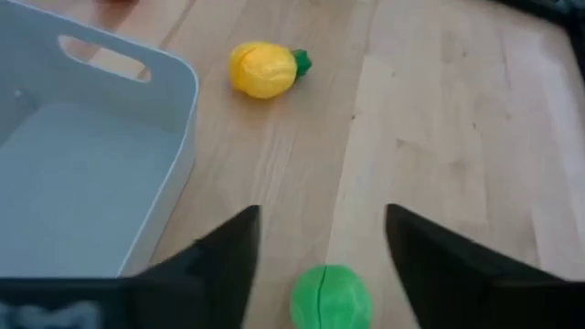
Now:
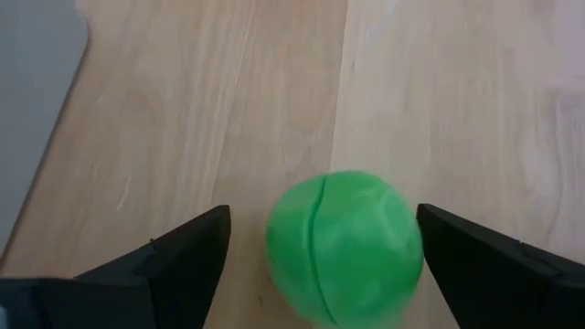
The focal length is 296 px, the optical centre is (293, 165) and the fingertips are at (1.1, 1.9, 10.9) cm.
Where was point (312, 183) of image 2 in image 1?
[318, 271]
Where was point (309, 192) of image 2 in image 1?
[317, 276]
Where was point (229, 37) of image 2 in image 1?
[273, 170]
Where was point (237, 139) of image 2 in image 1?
[273, 234]
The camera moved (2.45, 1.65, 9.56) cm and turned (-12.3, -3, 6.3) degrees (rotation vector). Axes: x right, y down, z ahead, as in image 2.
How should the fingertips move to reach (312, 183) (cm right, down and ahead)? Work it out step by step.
Match in image 1: (318, 271)
Lens distortion: small
Without the rotation = (318, 271) rotated by (12.3, 3, -6.3) degrees = (340, 200)
Disparity in x = 340 − 312 = 28 px
Pixels from centre = 340 − 293 = 47 px
Depth = (focal length × move right − pixels from centre × move ahead) / disparity = (296 × 2.45 − 47 × 9.56) / 28 = (725.2 − 449.32) / 28 = 275.88 / 28 = 9.9 cm
Right of the camera = (x − centre x) × depth / focal length = (312 − 293) × 9.9 / 296 = 0.6 cm
Down from the camera = (y − centre y) × depth / focal length = (183 − 165) × 9.9 / 296 = 0.6 cm
From the fingertips = (right, down, depth) − fingertips = (0.6, 0.6, 9.9) − (1.1, 1.9, 10.9) = (-0.5, -1.3, -1.0) cm
Is that point where the fingertips would close? maybe
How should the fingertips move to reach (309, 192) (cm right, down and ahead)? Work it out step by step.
Match in image 1: (317, 276)
Lens distortion: small
Without the rotation = (317, 276) rotated by (12.3, 3, -6.3) degrees = (339, 205)
Disparity in x = 339 − 309 = 30 px
Pixels from centre = 339 − 293 = 46 px
Depth = (focal length × move right − pixels from centre × move ahead) / disparity = (296 × 2.45 − 46 × 9.56) / 30 = (725.2 − 439.76) / 30 = 285.44 / 30 = 9.5 cm
Right of the camera = (x − centre x) × depth / focal length = (309 − 293) × 9.5 / 296 = 0.5 cm
Down from the camera = (y − centre y) × depth / focal length = (192 − 165) × 9.5 / 296 = 0.9 cm
From the fingertips = (right, down, depth) − fingertips = (0.5, 0.9, 9.5) − (1.1, 1.9, 10.9) = (-0.6, -1.0, -1.4) cm
Is that point where the fingertips would close? maybe
